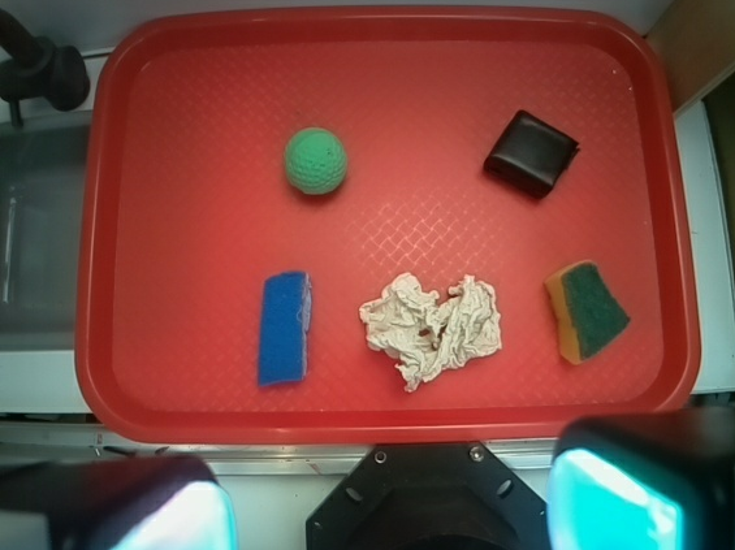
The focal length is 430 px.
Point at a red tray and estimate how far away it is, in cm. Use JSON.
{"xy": [390, 429], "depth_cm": 27.2}
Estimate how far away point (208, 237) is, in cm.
29.6
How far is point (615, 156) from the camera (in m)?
0.303
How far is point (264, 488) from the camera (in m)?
0.284
